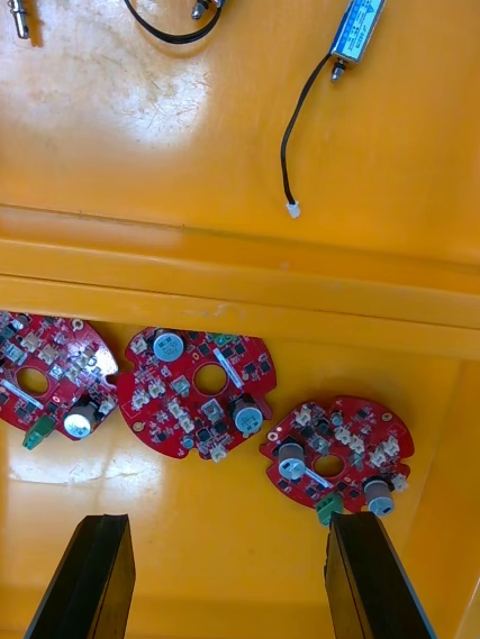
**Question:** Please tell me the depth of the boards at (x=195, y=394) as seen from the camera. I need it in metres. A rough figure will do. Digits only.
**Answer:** 0.26

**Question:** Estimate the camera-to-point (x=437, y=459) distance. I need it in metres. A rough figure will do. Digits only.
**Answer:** 0.28

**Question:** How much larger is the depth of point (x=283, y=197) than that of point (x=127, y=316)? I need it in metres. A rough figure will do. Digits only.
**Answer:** 0.05

